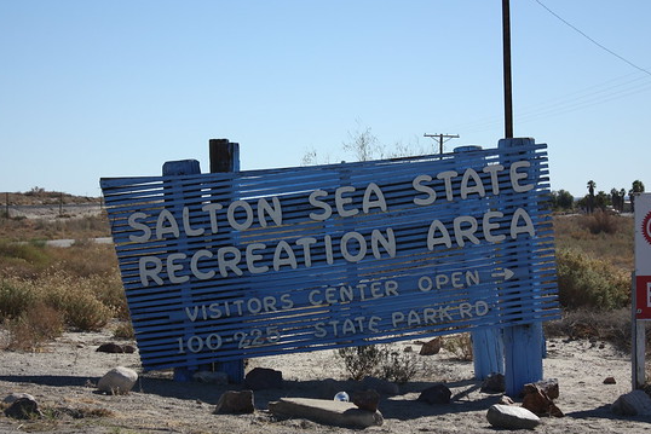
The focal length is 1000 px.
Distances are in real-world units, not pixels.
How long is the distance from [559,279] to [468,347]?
19.8ft

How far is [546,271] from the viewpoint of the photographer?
1170cm

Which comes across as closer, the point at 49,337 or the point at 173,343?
the point at 173,343

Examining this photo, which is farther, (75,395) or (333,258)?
(333,258)

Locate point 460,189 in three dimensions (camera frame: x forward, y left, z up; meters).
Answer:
(11.60, -1.57, 0.32)

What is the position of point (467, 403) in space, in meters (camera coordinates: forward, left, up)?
(11.03, -1.57, -2.06)

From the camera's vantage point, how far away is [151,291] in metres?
11.7

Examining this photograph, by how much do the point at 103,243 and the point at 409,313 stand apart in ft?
119

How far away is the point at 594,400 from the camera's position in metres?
11.3

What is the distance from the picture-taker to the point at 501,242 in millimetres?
11631

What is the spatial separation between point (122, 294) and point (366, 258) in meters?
9.85

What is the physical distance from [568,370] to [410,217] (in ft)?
12.6

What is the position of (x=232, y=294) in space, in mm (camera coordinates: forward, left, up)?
(11705, 1084, -907)

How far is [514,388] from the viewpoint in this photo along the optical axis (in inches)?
451

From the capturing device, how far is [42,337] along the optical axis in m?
14.9

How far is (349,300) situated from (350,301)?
26mm

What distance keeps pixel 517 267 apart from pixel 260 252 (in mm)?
3001

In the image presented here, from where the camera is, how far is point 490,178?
11586 millimetres

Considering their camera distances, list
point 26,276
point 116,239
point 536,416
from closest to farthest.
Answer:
point 536,416, point 116,239, point 26,276

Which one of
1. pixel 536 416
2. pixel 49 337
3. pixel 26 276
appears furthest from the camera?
pixel 26 276

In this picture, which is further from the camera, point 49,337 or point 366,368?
point 49,337

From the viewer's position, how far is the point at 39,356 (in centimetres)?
1343

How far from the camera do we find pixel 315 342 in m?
11.8
